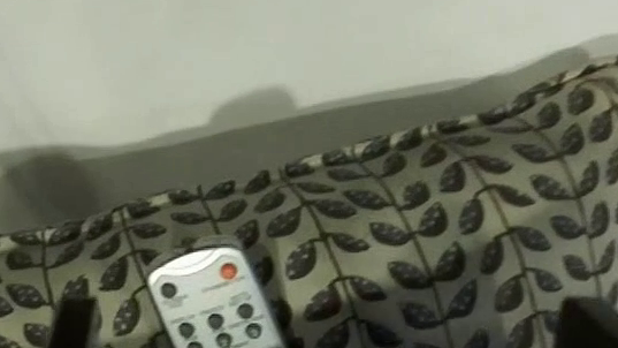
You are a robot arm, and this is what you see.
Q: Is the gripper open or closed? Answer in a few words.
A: Open, with its fingers apart
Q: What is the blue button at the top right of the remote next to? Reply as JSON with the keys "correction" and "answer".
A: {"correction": "The button at the top right of the remote is red-orange, not blue.", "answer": "It is next to a dark round button, which is to its left."}
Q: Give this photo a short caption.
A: Remote control against leaf-patterned fabric
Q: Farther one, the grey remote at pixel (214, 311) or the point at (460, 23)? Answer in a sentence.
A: Depth comparison of the grey remote at pixel (214, 311) and the point at (460, 23): the farther is the point at (460, 23).
